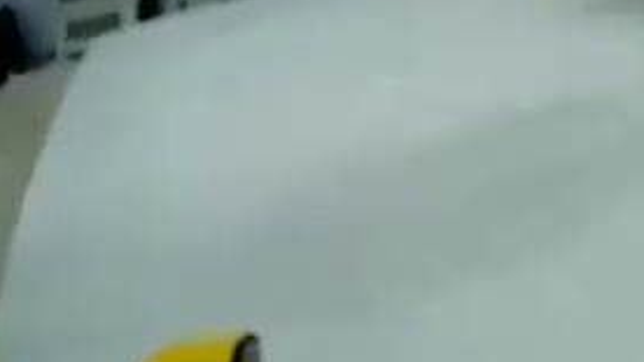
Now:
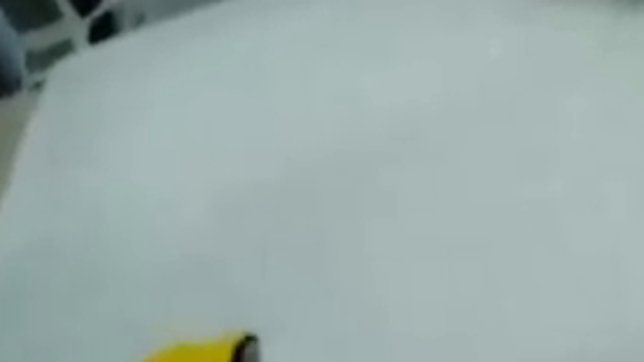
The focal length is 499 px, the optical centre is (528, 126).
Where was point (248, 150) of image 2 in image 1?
[292, 141]
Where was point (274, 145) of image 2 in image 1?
[319, 138]
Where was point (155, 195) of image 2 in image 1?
[192, 179]
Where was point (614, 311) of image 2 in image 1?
out of view
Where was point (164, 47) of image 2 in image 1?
[204, 33]
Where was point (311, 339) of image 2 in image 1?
[357, 339]
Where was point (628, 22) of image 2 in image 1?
out of view
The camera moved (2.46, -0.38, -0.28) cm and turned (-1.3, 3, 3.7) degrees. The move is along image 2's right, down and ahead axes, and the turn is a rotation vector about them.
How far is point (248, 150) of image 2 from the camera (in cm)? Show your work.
Match in image 1: (292, 141)
Lens distortion: too large to triangulate
Estimated depth ≈ 42.2 cm
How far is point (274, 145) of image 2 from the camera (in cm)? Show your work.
Match in image 1: (319, 138)
Lens distortion: too large to triangulate
Estimated depth ≈ 43.1 cm
